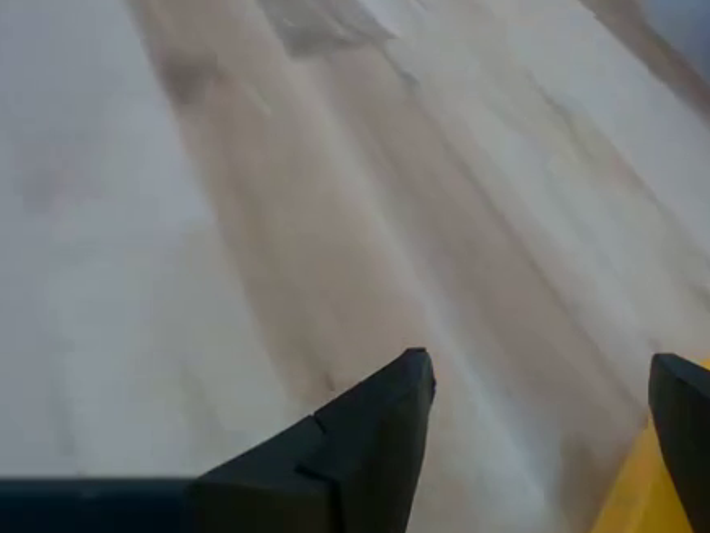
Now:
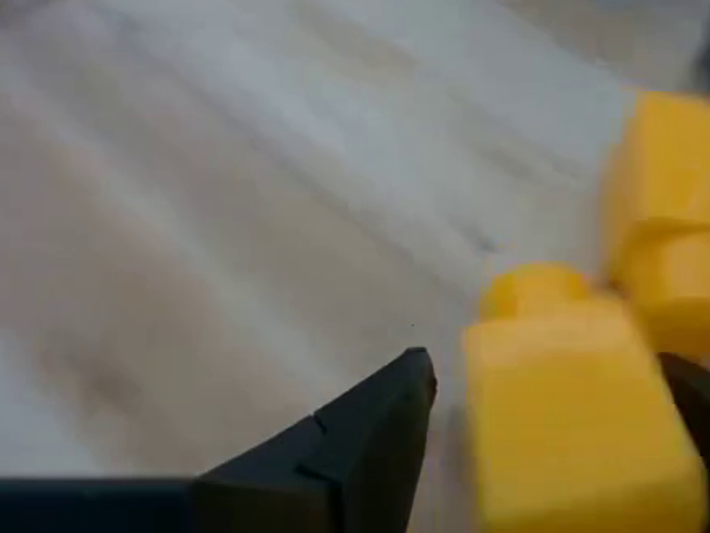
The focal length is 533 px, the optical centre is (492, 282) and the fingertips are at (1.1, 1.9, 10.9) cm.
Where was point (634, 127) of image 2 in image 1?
out of view
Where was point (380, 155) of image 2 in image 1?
[597, 258]
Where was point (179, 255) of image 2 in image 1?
[419, 302]
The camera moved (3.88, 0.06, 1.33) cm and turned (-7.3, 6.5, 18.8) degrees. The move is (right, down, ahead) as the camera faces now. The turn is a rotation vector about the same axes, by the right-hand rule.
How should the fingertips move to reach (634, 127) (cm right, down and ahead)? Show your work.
Match in image 1: out of view, so can't triangulate
Depth ≈ 13.2 cm
Right of the camera = (x - centre x) * depth / focal length = (634 - 492) * 13.2 / 533 = 3.5 cm
Down from the camera = (y - centre y) * depth / focal length = (127 - 282) * 13.2 / 533 = -3.8 cm
From the fingertips = (right, down, depth) - fingertips = (3.5, -3.8, 13.2) - (1.1, 1.9, 10.9) = (2.4, -5.7, 2.3) cm
Between the fingers? no
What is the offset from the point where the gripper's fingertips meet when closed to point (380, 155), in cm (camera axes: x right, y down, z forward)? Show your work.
Match in image 1: (597, 258)
Lens distortion: small
With the camera's turn undone = (597, 258) rotated by (7.3, -6.5, -18.8) degrees = (513, 168)
Disparity in x = 513 - 380 = 133 px
Pixels from centre = 513 - 492 = 21 px
Depth = (focal length * move right - pixels from centre * move ahead) / disparity = (533 * 3.88 - 21 * 1.33) / 133 = (2068.04 - 27.93) / 133 = 2040.11 / 133 = 15.3 cm
Right of the camera = (x - centre x) * depth / focal length = (380 - 492) * 15.3 / 533 = -3.2 cm
Down from the camera = (y - centre y) * depth / focal length = (155 - 282) * 15.3 / 533 = -3.6 cm
From the fingertips = (right, down, depth) - fingertips = (-3.2, -3.6, 15.3) - (1.1, 1.9, 10.9) = (-4.3, -5.5, 4.4) cm
Between the fingers? no
